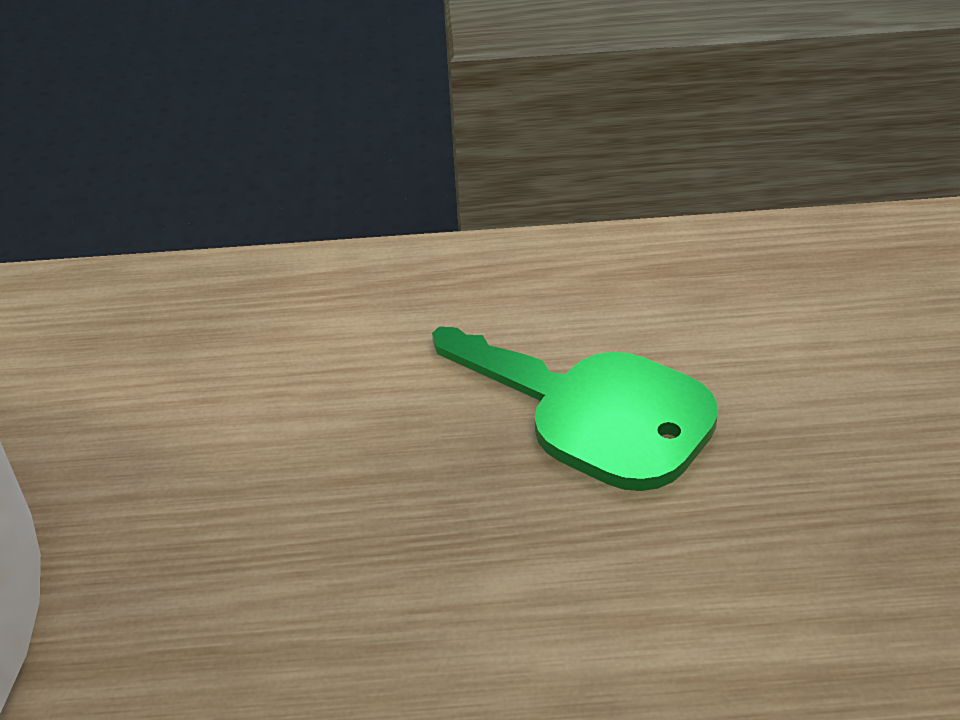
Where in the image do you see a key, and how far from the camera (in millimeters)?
[602, 410], 208 millimeters

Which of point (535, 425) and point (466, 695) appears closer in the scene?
point (466, 695)

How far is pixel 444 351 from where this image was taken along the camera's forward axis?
0.223 meters

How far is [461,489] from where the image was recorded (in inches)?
7.87

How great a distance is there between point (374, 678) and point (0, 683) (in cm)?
5.1

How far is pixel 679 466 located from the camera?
0.650ft

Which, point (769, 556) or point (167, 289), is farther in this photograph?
point (167, 289)

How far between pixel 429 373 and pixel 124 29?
2.334m

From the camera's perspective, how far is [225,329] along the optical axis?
23.4cm

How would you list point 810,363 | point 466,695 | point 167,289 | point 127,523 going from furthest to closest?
point 167,289, point 810,363, point 127,523, point 466,695

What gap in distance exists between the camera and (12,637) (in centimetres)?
16.9

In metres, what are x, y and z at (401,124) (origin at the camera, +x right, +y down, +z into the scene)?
(-0.132, -0.397, 2.041)

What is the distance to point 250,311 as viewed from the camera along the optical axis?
0.238m

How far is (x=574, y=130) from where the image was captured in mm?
1185

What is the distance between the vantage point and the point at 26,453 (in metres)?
0.211

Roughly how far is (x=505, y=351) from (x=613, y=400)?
0.024 meters

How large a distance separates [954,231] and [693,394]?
0.078 m

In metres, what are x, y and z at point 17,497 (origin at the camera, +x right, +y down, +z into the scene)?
(-0.069, 0.021, 0.182)
